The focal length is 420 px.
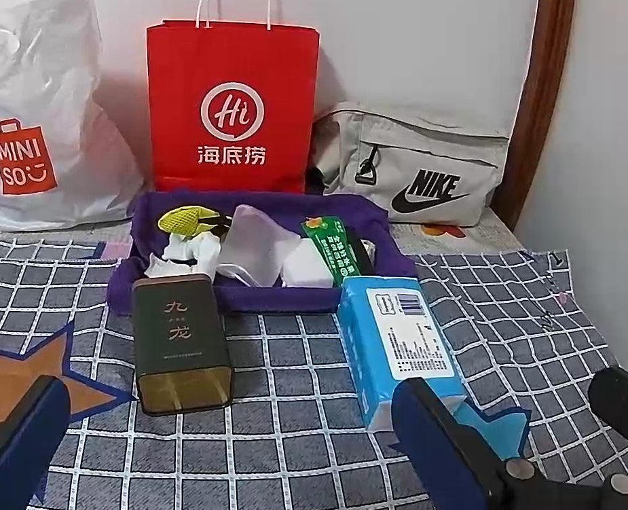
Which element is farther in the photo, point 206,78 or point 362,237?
point 362,237

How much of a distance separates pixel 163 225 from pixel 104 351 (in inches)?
6.26

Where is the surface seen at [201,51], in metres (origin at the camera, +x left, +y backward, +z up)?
(0.134, -0.481, 0.265)

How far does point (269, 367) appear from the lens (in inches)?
15.88

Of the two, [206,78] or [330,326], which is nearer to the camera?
[330,326]

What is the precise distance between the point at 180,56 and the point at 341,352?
414 mm

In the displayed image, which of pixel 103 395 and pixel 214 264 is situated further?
pixel 214 264

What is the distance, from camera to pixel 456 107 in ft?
2.459

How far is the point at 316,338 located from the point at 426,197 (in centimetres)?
33.0

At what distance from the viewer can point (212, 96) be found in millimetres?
520

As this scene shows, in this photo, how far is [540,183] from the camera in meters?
0.801

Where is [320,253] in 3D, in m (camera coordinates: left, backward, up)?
(-0.008, -0.521, 0.002)

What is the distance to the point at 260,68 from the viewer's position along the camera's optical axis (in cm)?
51.1

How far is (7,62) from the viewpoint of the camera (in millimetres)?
342

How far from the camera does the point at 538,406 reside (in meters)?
0.406

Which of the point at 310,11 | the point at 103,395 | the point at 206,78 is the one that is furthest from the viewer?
the point at 310,11

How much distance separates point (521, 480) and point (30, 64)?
0.529 meters

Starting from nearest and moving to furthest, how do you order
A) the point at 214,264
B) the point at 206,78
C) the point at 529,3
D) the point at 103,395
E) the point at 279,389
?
1. the point at 103,395
2. the point at 279,389
3. the point at 214,264
4. the point at 206,78
5. the point at 529,3

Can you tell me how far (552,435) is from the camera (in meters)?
0.375

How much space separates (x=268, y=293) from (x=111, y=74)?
0.438 meters

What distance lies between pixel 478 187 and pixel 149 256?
0.536 m

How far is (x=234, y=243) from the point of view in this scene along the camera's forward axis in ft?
1.572

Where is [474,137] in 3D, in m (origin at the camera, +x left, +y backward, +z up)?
(-0.280, -0.657, 0.196)
